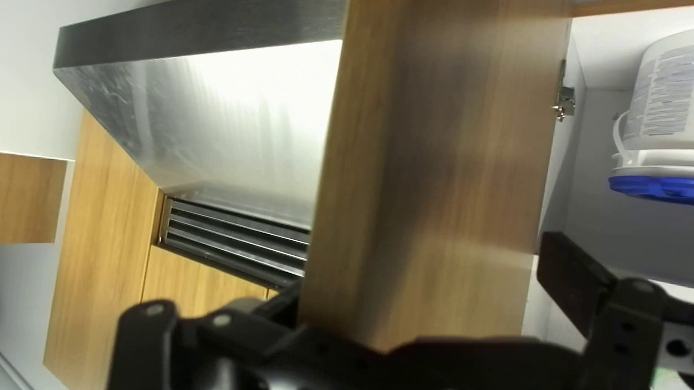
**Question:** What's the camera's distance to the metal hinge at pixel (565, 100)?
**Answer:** approx. 491 millimeters

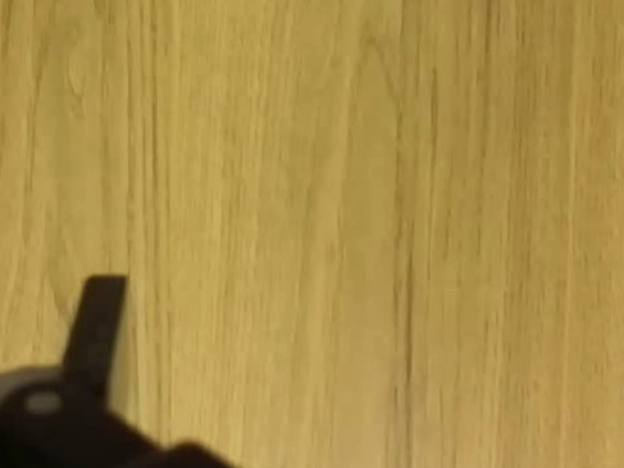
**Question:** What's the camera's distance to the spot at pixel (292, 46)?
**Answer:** approx. 367 millimeters

